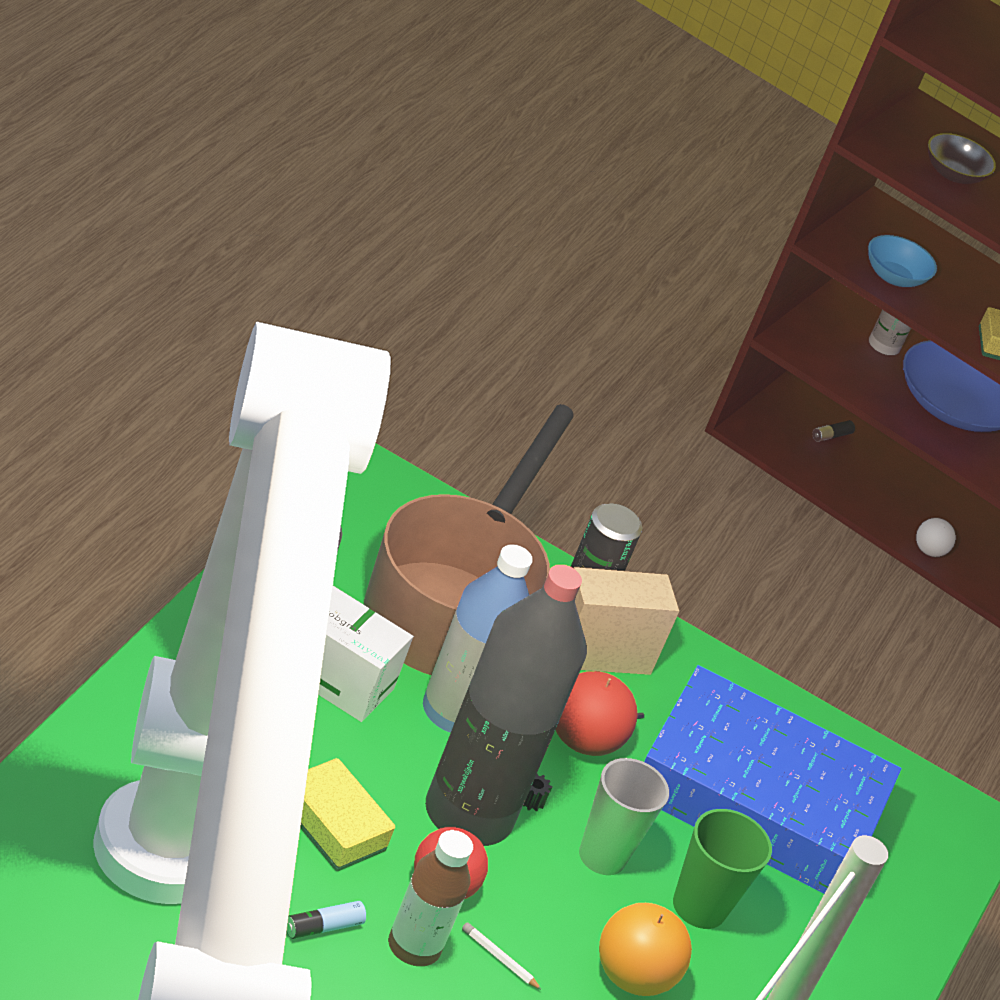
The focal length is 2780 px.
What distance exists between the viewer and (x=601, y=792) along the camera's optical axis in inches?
100.68

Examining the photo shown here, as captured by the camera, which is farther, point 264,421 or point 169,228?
point 169,228

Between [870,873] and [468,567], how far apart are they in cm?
80.1

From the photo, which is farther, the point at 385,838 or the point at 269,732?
the point at 385,838

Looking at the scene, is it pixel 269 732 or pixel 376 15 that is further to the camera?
pixel 376 15

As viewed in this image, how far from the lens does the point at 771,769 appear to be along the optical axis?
270.0 centimetres

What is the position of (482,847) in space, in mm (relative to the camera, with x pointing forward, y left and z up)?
(2520, 16, -315)

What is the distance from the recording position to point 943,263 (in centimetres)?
403.4

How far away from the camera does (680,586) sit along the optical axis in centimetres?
391.0

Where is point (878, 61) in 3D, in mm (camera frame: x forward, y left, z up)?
(3780, -514, 595)

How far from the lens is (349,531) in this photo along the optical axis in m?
2.870

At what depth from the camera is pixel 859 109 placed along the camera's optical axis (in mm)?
3838

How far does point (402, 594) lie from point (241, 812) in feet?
2.865

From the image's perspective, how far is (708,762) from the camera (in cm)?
268.3

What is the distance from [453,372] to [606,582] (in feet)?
4.554

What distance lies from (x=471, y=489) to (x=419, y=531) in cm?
111.6

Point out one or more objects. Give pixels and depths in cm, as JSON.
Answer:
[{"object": "sponge", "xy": [342, 817], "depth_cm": 252.5}, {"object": "bottle", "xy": [510, 711], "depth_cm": 247.9}]

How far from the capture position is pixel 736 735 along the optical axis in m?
2.722
